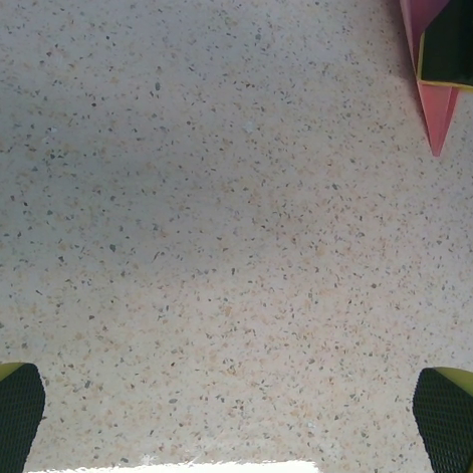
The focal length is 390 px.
The pink paper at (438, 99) — how much sideways and how much up or down to line up? -> Shift 16 cm right and 3 cm up.
What's the along-axis gap between the gripper tips and the pink paper? -> Approximately 25 cm.
